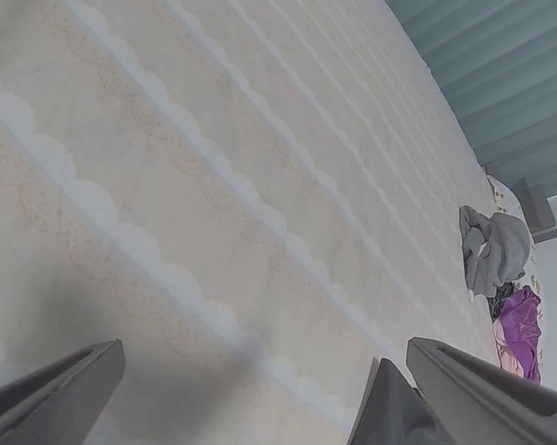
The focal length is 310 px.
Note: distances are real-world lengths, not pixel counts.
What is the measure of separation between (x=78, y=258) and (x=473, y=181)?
1.099 metres

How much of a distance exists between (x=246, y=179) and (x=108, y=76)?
106 mm

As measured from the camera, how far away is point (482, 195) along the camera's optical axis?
97.4 cm

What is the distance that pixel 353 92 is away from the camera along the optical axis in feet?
1.252

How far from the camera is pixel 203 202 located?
17.3cm

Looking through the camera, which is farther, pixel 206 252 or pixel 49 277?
pixel 206 252

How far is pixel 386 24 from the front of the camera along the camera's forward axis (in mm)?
750

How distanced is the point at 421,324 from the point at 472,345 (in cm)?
22.8

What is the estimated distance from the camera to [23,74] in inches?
4.40

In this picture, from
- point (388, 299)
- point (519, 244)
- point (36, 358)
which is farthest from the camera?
point (519, 244)

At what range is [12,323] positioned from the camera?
91mm

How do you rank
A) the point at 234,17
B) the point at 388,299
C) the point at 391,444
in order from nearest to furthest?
the point at 391,444 → the point at 234,17 → the point at 388,299

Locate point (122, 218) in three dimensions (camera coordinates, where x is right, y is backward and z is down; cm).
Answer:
(-7.4, -13.7, -0.1)

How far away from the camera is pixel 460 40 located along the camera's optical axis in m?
1.170

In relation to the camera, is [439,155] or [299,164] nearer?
[299,164]

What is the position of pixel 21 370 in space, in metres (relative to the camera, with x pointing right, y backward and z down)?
(-0.096, -0.089, 0.058)

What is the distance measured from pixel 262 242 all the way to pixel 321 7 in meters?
0.416

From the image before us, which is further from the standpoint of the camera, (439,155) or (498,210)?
(498,210)

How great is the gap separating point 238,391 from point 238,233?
0.295 feet

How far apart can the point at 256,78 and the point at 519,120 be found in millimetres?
1675

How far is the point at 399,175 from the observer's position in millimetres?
407

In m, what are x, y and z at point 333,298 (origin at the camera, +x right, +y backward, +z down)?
(0.042, -0.233, 0.058)

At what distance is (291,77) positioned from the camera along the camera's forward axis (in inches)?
11.08
